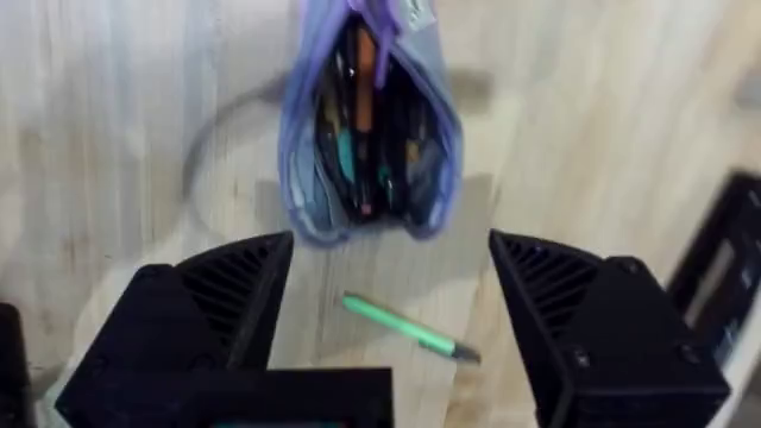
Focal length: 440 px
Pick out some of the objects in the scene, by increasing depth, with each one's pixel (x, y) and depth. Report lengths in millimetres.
- purple pencil case: [406, 31], 241 mm
- green pen: [442, 345], 403 mm

